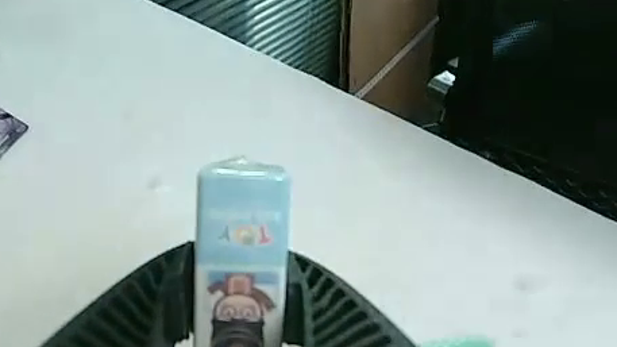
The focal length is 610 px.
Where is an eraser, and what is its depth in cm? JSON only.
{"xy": [242, 212], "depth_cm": 12.6}
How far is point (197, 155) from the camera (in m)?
0.51
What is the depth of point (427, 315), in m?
0.40
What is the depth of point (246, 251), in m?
0.13
